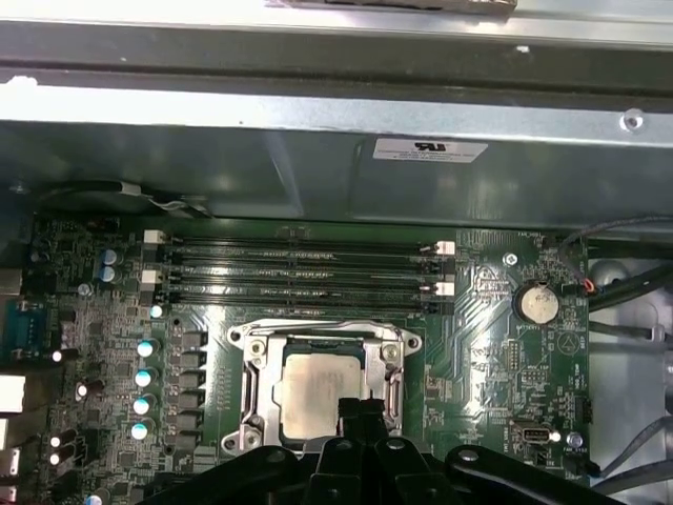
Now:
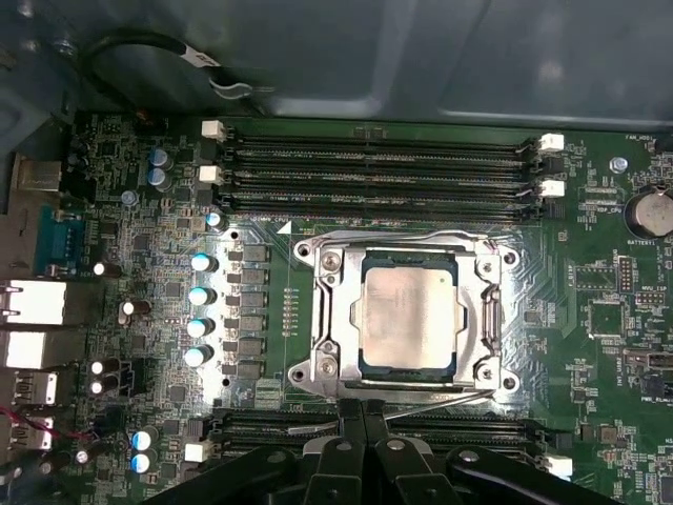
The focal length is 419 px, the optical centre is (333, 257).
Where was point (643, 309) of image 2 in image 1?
[527, 386]
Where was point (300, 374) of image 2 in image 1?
[232, 442]
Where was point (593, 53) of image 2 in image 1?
[458, 197]
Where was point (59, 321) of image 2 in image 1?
[20, 409]
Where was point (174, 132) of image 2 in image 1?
[124, 230]
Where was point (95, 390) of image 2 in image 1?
[53, 462]
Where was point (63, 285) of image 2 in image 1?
[23, 379]
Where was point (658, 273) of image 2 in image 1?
[542, 354]
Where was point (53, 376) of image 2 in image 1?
[16, 451]
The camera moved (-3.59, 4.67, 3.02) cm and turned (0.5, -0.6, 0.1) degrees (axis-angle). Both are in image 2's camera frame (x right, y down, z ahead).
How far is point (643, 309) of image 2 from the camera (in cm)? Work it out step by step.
In image 1: (527, 386)
Lens distortion: small
Corrected for the turn = (527, 386) rotated by (-0.5, 0.6, -0.1) degrees = (533, 390)
Parallax in x = 533 - 643 = -110 px
Pixels from centre = 533 - 333 = 200 px
Depth = (focal length · move right - pixels from centre · move ahead) / parallax = (419 · (-3.59) - 200 · 3.02) / (-110) = (-1504.21 - 604) / (-110) = -2108.21 / (-110) = 19.2 cm
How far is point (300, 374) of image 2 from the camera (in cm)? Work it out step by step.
In image 1: (232, 442)
Lens distortion: small
Corrected for the turn = (232, 442) rotated by (-0.5, 0.6, -0.1) degrees = (237, 446)
Parallax in y = 446 - 374 = 72 px
Pixels from centre = 446 - 257 = 189 px
Depth = (focal length · move down - pixels from centre · move ahead) / parallax = (419 · 4.67 - 189 · 3.02) / 72 = (1956.73 - 570.78) / 72 = 1385.95 / 72 = 19.2 cm
